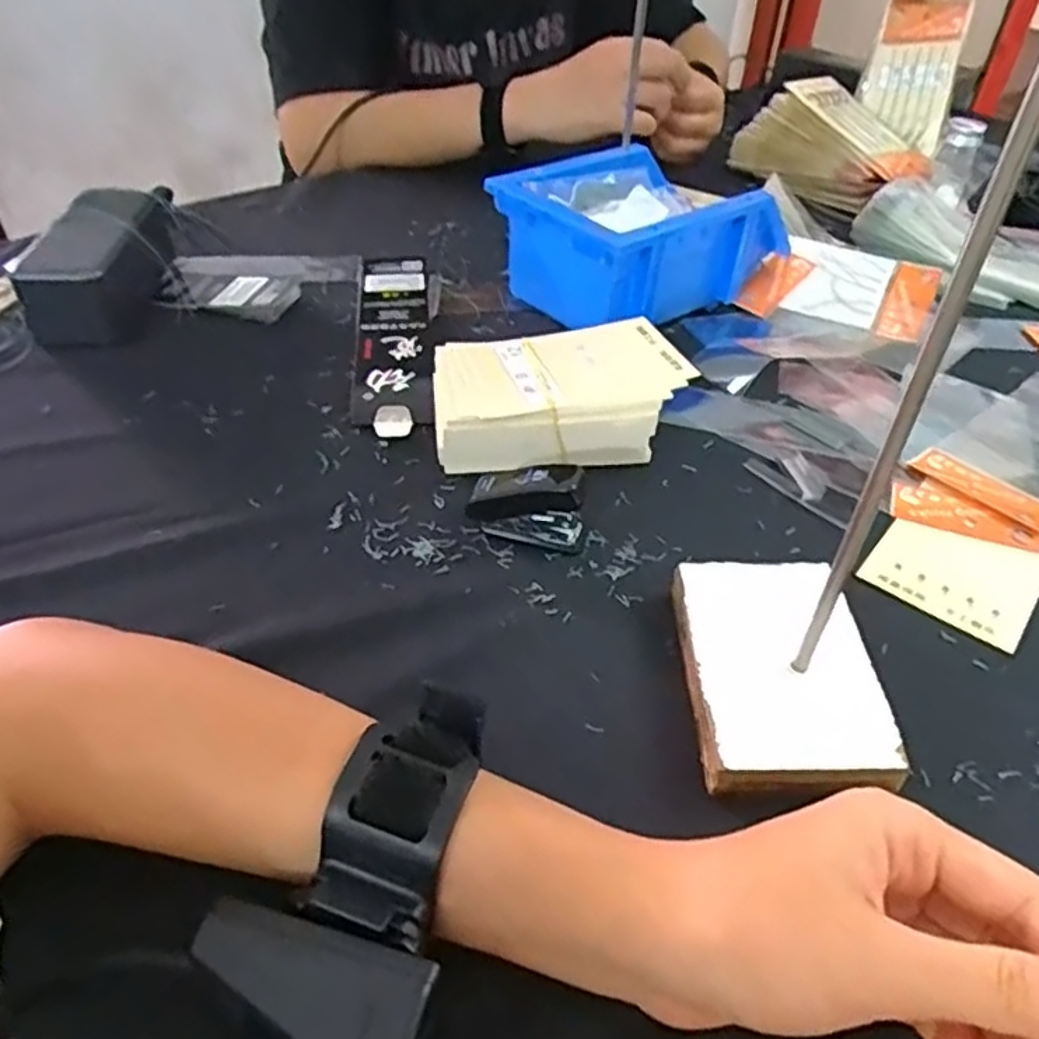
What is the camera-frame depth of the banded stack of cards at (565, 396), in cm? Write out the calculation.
Edge pixels: (433, 392), (698, 376)
Actual size across the view ≈ 14.6 cm
Size in pixels = √((698 − 433)² + (392 − 376)²) = 265 px
Focal length ≈ 790 px
Depth = focal length × actual size / size in pixels = 790 × 14.6 / 265 = 43.5 cm
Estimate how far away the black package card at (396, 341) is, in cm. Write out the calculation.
Edge pixels: (374, 258), (373, 426)
Actual size across the view ≈ 10.8 cm
Size in pixels = √((374 − 373)² + (426 − 258)²) = 168 px
Depth = focal length × actual size / size in pixels = 790 × 10.8 / 168 = 50.8 cm
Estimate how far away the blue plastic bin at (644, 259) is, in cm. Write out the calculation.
Edge pixels: (508, 273), (778, 205)
Actual size across the view ≈ 19.3 cm
Size in pixels = √((778 − 508)² + (273 − 205)²) = 278 px
Depth = focal length × actual size / size in pixels = 790 × 19.3 / 278 = 54.8 cm
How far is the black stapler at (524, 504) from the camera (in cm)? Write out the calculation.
Edge pixels: (465, 509), (579, 509)
Actual size across the view ≈ 5.4 cm
Size in pixels = 579 − 465 = 114 px
Depth = focal length × actual size / size in pixels = 790 × 5.4 / 114 = 37.4 cm
